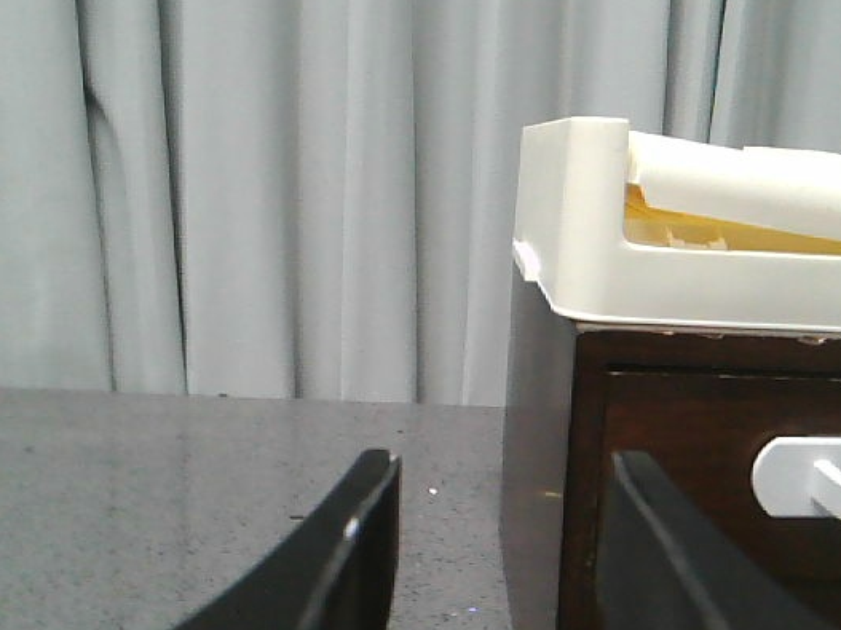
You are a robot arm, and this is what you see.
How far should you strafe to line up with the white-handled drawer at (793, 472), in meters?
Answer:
Right by 0.106 meters.
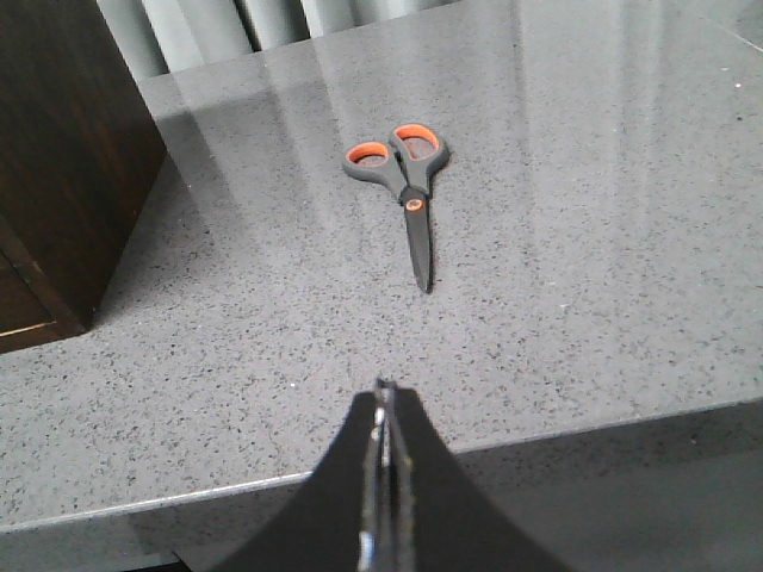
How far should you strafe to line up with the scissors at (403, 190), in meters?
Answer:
Right by 0.016 meters.
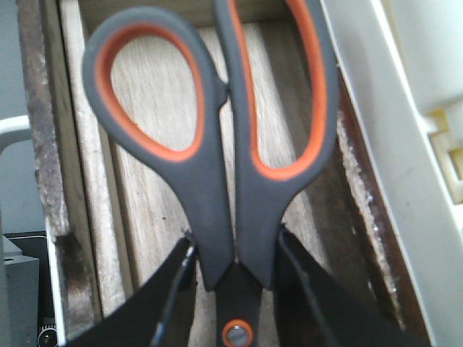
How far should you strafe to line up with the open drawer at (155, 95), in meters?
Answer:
Left by 0.047 meters.
